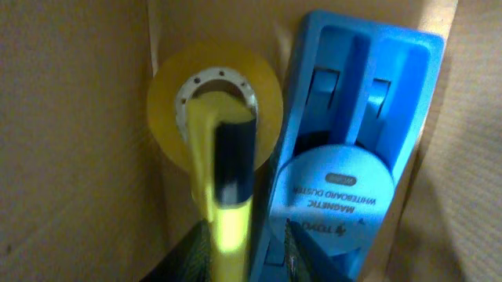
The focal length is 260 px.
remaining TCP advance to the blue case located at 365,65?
2.2 centimeters.
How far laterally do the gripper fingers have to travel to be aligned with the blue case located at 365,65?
4.2 centimeters right.
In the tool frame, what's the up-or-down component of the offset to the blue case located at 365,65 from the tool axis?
5.8 centimeters up.
